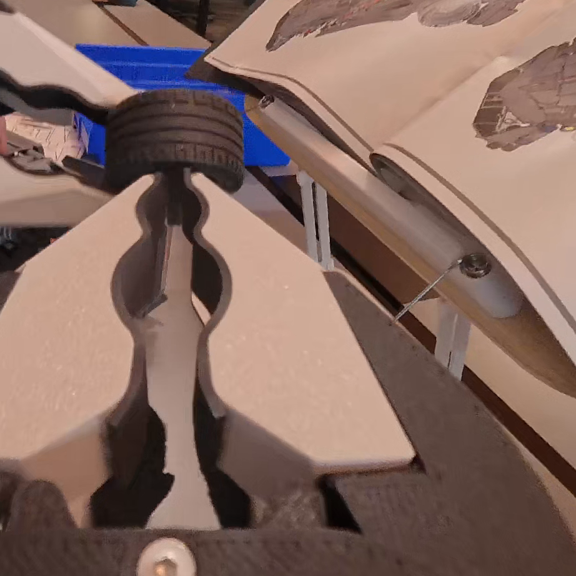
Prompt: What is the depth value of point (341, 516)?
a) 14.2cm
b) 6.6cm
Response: b

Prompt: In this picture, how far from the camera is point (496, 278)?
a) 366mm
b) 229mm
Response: b

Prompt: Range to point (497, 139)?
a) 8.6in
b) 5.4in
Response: a

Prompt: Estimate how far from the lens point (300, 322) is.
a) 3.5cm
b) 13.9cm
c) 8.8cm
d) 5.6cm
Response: c

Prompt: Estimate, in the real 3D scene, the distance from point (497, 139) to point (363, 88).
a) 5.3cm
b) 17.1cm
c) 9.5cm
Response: c

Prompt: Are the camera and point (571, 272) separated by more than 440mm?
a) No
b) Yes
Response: a

